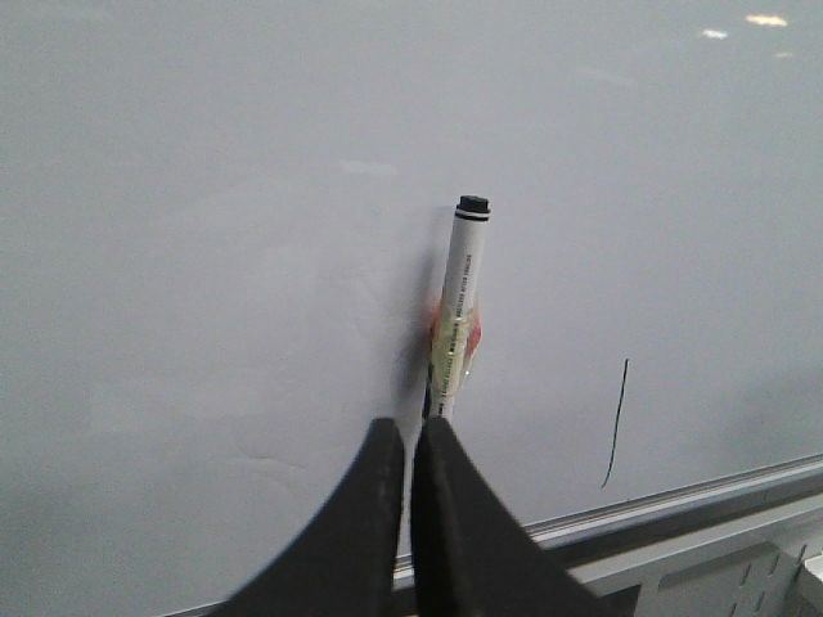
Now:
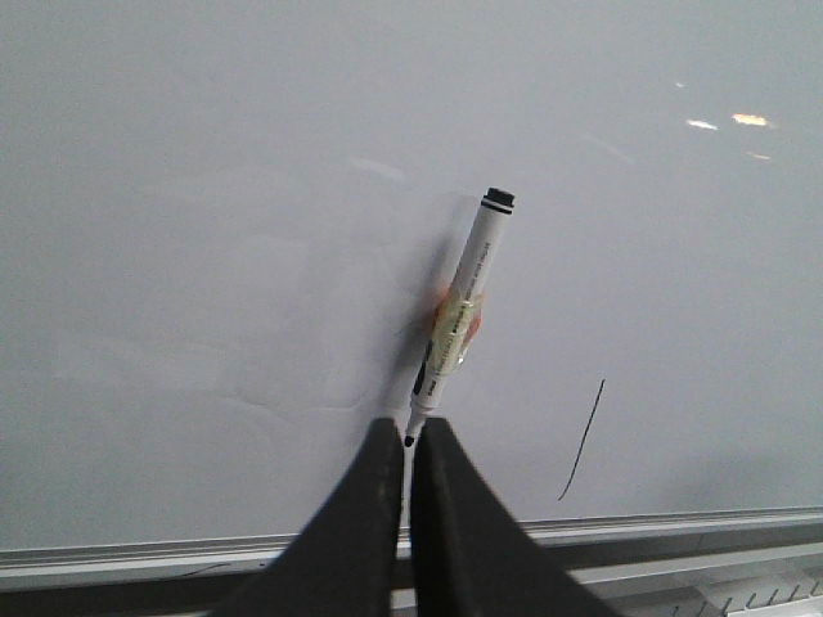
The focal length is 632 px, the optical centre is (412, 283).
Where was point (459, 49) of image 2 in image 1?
[397, 65]
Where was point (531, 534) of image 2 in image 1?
[578, 526]
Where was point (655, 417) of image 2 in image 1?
[689, 385]
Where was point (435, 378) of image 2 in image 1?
[441, 400]
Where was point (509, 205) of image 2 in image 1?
[485, 211]
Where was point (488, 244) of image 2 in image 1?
[469, 256]
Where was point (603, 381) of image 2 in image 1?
[627, 359]
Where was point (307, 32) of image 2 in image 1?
[231, 86]
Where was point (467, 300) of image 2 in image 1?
[459, 316]
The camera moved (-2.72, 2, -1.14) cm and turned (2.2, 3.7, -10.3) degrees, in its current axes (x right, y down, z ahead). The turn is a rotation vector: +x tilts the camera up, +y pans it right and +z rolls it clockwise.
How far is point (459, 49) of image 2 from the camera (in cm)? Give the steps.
Same point in image 1: (397, 65)
Lens distortion: small
Without the rotation = (397, 65) rotated by (-2.2, -3.7, 10.3) degrees = (393, 89)
Shift in x = 393 - 459 = -66 px
Pixels from centre = 393 - 412 = -19 px
Depth = (focal length · move right - pixels from centre · move ahead) / shift = (632 · (-2.72) - (-19) · (-1.14)) / (-66) = (-1719.04 - 21.66) / (-66) = -1740.7 / (-66) = 26.4 cm
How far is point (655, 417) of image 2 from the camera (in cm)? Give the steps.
Same point in image 1: (689, 385)
Lens distortion: small
Without the rotation = (689, 385) rotated by (-2.2, -3.7, 10.3) degrees = (620, 451)
Shift in x = 620 - 655 = -35 px
Pixels from centre = 620 - 412 = 208 px
Depth = (focal length · move right - pixels from centre · move ahead) / shift = (632 · (-2.72) - 208 · (-1.14)) / (-35) = (-1719.04 - (-237.12)) / (-35) = -1481.92 / (-35) = 42.3 cm
